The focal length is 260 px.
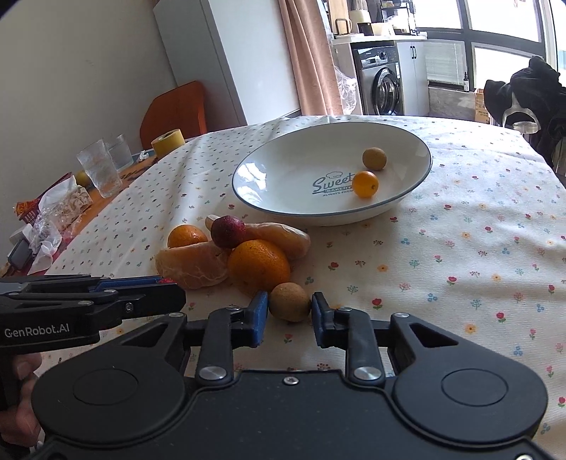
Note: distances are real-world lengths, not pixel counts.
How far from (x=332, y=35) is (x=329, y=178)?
58.85 inches

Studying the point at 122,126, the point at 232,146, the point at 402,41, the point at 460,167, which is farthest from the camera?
the point at 402,41

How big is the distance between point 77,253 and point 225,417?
1.426 feet

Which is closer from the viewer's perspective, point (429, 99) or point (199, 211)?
point (199, 211)

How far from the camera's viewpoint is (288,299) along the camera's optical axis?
0.140 meters

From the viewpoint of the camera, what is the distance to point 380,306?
0.160 m

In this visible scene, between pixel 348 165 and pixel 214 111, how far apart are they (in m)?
1.016

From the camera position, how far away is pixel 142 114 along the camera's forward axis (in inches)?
45.45

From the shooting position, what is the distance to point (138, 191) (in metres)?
0.429

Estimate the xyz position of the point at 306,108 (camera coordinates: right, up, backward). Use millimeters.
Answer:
(79, 613, -1187)

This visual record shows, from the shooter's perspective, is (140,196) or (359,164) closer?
(359,164)

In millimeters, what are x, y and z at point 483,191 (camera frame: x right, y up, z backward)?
(198, 43, -215)

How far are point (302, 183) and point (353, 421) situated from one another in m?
0.267

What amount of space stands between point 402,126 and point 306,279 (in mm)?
339

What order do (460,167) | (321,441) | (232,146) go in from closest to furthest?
(321,441) → (460,167) → (232,146)

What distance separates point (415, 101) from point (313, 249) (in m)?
2.391

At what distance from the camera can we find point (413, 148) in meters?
0.249

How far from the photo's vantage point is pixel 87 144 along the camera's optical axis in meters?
0.980

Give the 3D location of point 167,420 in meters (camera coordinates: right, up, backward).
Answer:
(-0.024, -0.037, -0.038)

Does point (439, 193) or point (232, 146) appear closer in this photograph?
point (439, 193)

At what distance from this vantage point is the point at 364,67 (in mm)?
1388

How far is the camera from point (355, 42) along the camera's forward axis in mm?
1274

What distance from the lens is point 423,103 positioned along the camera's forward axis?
2108mm
